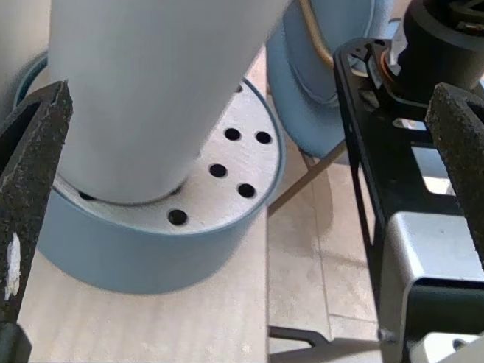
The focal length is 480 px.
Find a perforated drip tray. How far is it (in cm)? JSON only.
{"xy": [146, 258], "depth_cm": 18.6}
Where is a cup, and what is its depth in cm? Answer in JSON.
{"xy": [169, 31], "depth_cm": 12.2}
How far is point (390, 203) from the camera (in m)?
0.356
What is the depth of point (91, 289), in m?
0.203
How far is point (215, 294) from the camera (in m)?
0.217
